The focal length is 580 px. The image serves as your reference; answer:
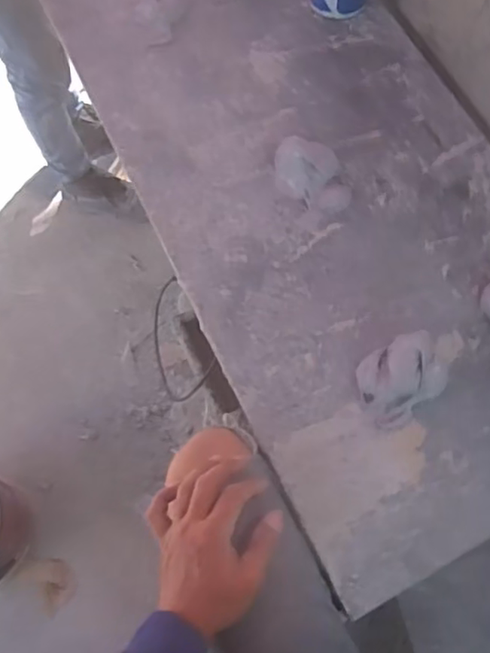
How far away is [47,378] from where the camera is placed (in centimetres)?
155.0

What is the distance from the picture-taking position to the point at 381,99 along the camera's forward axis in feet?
2.739

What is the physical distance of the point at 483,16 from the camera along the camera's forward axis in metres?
0.749

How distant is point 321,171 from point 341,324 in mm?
216

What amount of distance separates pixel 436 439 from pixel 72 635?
1072 mm

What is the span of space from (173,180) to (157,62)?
22.0 centimetres

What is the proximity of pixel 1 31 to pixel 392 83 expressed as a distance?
0.819 meters

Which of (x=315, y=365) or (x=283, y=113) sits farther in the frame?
(x=283, y=113)

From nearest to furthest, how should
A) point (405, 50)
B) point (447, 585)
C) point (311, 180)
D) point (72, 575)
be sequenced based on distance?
point (447, 585), point (311, 180), point (405, 50), point (72, 575)

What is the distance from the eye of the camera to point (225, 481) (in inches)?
23.05

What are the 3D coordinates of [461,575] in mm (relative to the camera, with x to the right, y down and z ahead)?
(247, 282, 644)

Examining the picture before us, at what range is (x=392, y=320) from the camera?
28.31 inches

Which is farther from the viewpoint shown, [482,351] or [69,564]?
[69,564]

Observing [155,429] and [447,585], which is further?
[155,429]

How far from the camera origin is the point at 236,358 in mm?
709

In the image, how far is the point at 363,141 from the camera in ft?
2.671

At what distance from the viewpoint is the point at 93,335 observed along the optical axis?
1.570 meters

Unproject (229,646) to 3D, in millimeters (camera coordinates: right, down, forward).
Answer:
(-11, 291, 540)

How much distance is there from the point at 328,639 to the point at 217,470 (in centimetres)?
19.1

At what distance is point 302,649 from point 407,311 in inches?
15.66

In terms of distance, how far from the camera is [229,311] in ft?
2.399

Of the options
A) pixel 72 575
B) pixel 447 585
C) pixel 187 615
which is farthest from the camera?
pixel 72 575

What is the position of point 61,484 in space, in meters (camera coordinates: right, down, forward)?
(-0.432, 0.375, 1.444)
